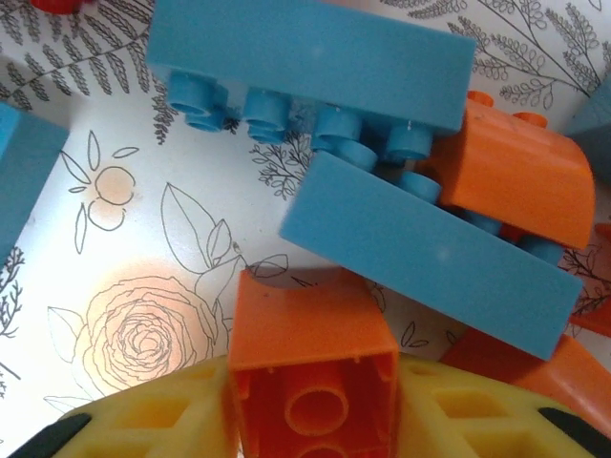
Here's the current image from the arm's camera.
Operator: What's the distance to the small orange plastic brick at (310, 334) from the camera position? I need it in mm. Roughly is fine. Return JSON.
Robot: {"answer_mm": 75}
Operator: Pixel (142, 30) — depth? I need it in mm. Roughly is fine. Return JSON.
Robot: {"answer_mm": 99}
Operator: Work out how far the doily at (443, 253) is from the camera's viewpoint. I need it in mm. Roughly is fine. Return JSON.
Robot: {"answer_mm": null}
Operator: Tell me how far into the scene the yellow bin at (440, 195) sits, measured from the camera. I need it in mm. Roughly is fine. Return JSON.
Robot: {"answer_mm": null}
